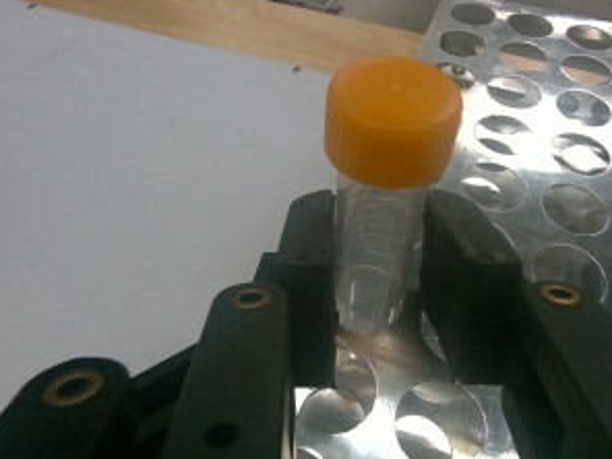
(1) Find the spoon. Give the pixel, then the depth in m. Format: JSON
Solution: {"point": null, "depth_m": null}
(2) What's farther from the viewpoint: the point at <56, 298> or the point at <555, 278>? Format: JSON
Solution: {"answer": "point at <56, 298>"}
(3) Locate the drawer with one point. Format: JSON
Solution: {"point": null}
